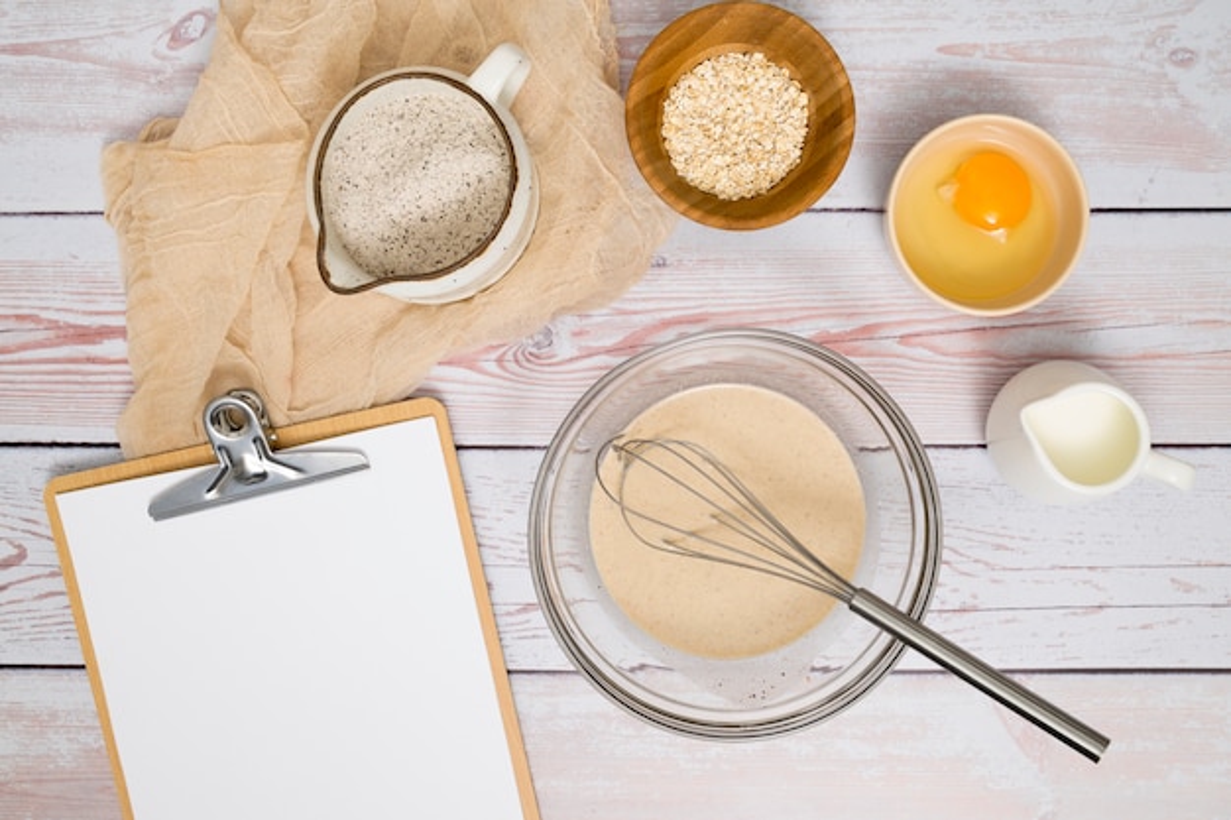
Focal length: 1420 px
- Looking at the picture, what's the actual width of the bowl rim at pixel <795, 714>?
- 0.220 metres
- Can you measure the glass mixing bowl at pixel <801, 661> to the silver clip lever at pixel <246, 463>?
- 0.316 metres
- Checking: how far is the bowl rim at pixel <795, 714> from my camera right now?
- 0.758 metres
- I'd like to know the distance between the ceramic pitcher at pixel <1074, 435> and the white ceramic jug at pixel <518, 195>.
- 0.313 metres
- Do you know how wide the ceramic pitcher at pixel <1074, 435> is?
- 0.072 metres
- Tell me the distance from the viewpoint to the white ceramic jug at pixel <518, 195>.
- 0.718 metres
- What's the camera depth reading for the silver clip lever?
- 0.767 metres
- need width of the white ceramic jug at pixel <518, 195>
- 0.118 metres
